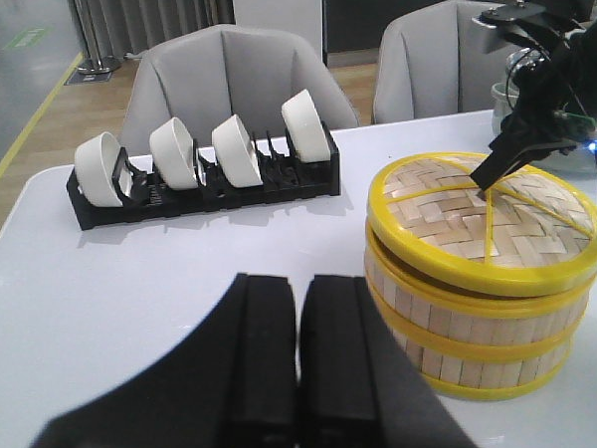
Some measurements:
what is distance of pixel x=573, y=90 to the camera
[centimetres] Tell me briefly.
=> Somewhere near 37.7 cm.
Estimate how far from the lens pixel x=246, y=90 is. [centimetres] Tell me briefly.
=> Roughly 105.7 cm.
If you measured straight from pixel x=359, y=401 to pixel x=257, y=84 with a ruler, what would you get (centimetres)? Answer in a sentence.
=> It's about 103.3 cm.
